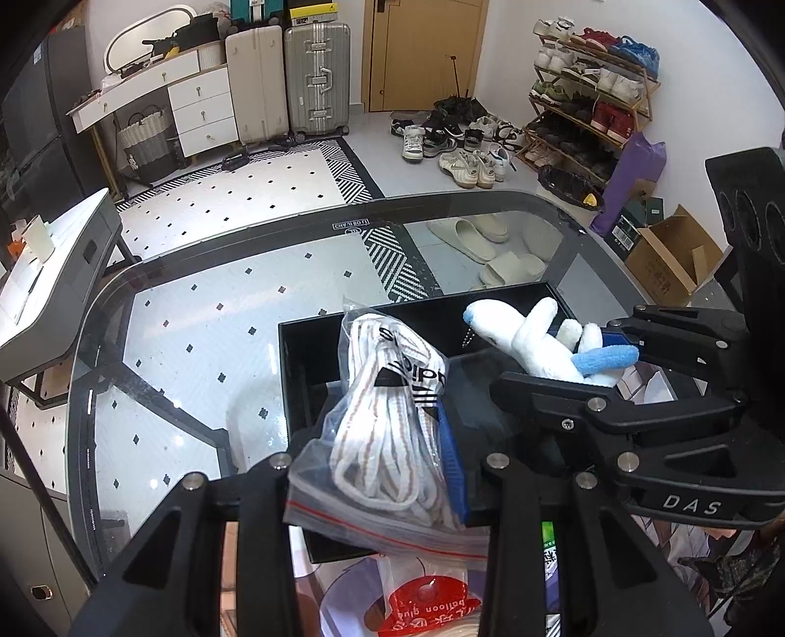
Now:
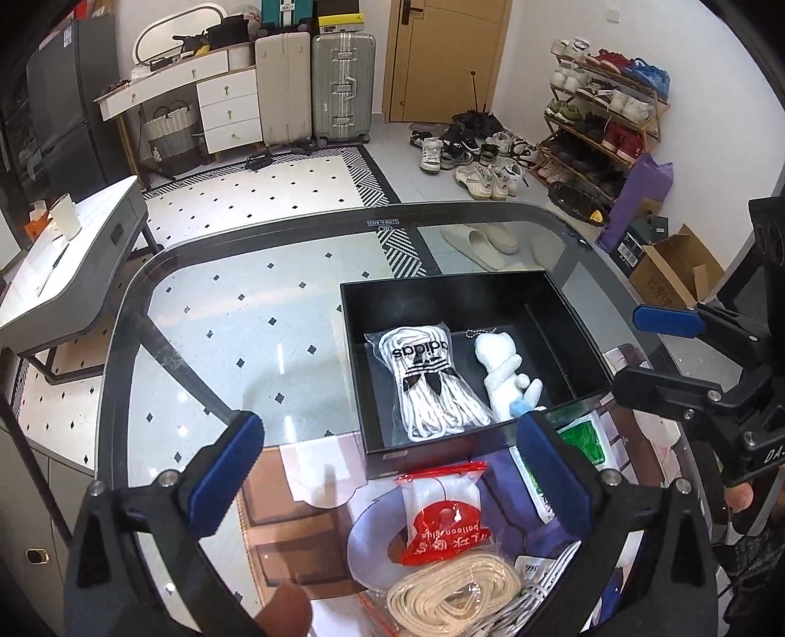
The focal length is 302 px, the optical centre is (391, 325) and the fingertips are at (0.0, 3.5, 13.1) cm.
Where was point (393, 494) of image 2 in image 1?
[367, 563]
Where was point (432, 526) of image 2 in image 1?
[410, 605]
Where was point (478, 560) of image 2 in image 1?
[465, 630]
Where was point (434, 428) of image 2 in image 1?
[400, 494]
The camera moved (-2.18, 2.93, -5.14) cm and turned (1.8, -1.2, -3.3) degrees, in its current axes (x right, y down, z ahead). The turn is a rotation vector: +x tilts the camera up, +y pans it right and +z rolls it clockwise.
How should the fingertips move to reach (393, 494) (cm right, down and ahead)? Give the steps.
Same point in image 1: (367, 563)
Lens distortion: too large to triangulate
Depth ≈ 18.7 cm
Right of the camera ≈ 0.2 cm
Down from the camera ≈ 11.8 cm
Offset = (right, down, depth) - fingertips = (0.2, 11.8, 18.7) - (0.0, 3.5, 13.1) = (0.2, 8.3, 5.6) cm
If I closed now, would that point be between the fingertips? no
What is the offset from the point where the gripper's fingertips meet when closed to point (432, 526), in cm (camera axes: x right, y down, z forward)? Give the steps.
Same point in image 1: (410, 605)
Lens distortion: too large to triangulate
Depth ≈ 15.5 cm
Right of the camera ≈ 2.6 cm
Down from the camera ≈ 12.4 cm
Offset = (right, down, depth) - fingertips = (2.6, 12.4, 15.5) - (0.0, 3.5, 13.1) = (2.6, 8.9, 2.4) cm
If I closed now, would that point be between the fingertips? no
